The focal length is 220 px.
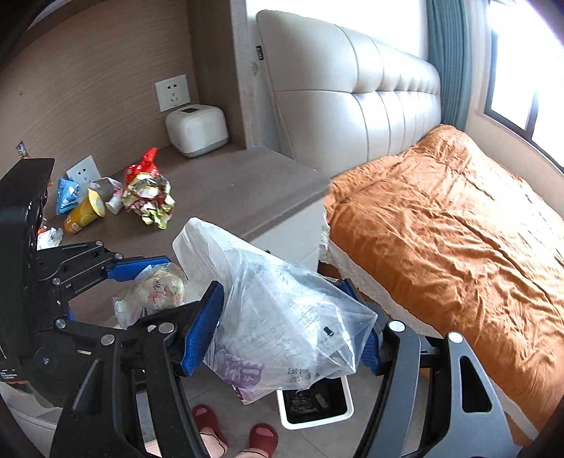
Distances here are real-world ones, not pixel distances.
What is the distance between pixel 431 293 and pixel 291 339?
582 mm

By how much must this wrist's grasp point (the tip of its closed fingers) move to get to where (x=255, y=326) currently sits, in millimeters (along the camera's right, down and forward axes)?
(-11, -2, -56)

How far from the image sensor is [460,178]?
0.814m

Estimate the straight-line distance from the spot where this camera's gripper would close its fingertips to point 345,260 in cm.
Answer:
54.1

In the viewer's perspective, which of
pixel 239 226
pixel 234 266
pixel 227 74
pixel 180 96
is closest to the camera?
pixel 234 266

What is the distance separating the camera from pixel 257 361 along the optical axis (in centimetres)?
6.7

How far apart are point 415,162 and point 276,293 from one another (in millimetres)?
1125

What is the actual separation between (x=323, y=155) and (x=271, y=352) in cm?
62.8

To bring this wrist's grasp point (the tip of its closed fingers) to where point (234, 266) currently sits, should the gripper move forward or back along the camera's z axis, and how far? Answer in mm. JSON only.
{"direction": "back", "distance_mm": 36}

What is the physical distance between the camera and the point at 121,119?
0.367m

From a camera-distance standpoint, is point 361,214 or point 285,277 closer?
point 285,277

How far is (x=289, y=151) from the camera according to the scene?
2.044 feet

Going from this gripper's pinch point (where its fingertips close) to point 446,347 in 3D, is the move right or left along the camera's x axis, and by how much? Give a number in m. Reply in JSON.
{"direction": "right", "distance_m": 0.061}

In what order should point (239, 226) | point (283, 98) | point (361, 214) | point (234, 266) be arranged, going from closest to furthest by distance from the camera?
1. point (234, 266)
2. point (239, 226)
3. point (283, 98)
4. point (361, 214)

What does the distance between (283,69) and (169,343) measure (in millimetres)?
631

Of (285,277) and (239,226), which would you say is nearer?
(285,277)

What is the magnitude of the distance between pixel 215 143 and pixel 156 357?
44.7 centimetres

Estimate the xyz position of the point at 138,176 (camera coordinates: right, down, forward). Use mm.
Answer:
(-212, -81, 263)

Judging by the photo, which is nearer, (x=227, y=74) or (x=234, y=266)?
(x=234, y=266)

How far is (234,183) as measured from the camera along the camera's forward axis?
0.333 m

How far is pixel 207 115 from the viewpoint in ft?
1.238

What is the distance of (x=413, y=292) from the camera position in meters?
0.493

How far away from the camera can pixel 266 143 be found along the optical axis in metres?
0.615

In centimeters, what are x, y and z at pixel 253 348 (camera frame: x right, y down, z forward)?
(-1.0, 4.2, 7.0)

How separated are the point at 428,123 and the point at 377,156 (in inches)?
31.24

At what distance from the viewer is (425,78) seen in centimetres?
89.6

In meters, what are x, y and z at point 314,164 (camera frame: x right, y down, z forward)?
(0.101, -0.204, 0.631)
